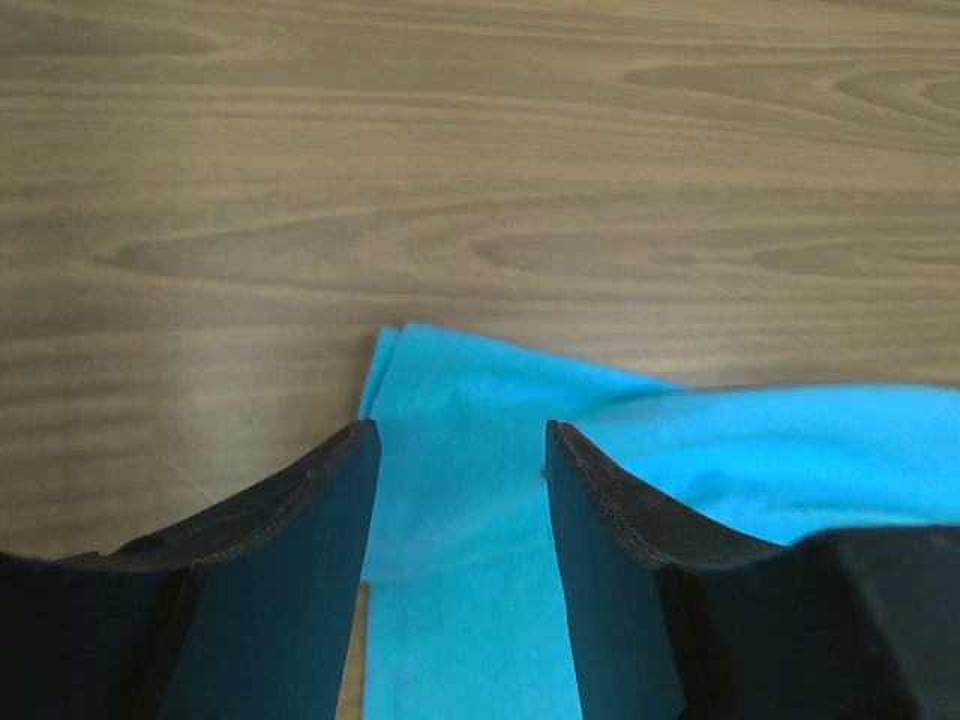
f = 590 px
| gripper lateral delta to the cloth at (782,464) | 5 in to the right |
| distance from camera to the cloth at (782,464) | 9 in |
